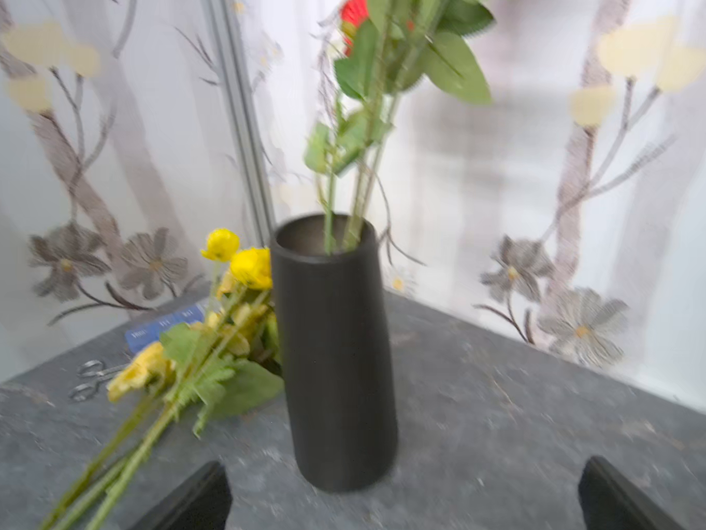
In this gripper-camera view, which is closer to the fingertips: the black vase or the yellow carnation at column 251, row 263?
a. the black vase b. the yellow carnation
a. the black vase
To widen the gripper's gap from the big green leaf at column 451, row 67, is a move to the left or to the right needed?
a. right b. left
b. left
fingertips past the big green leaf after moving the gripper 0.1 meters forward?
a. No b. Yes
a. No
To avoid the big green leaf, does the gripper need to move down or up in the image?
a. up b. down
b. down
